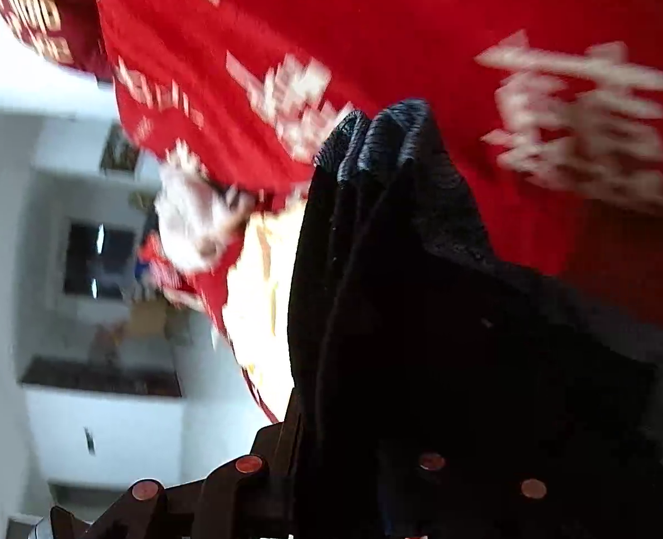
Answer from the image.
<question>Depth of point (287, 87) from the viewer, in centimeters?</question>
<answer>About 34.3 cm</answer>
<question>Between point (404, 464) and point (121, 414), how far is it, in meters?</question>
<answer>About 4.436 m</answer>
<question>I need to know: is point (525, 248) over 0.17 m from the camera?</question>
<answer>Yes</answer>
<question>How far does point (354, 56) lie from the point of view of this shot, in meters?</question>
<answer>About 0.255 m</answer>
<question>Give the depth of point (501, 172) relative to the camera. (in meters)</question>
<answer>About 0.280 m</answer>
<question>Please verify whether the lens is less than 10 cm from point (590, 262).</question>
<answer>No</answer>
